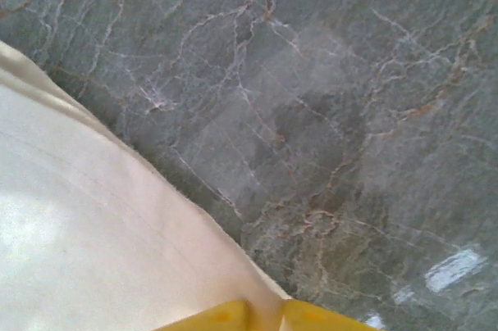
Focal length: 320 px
Measured at the fingertips, my distance to the white cloth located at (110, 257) is 63 mm.
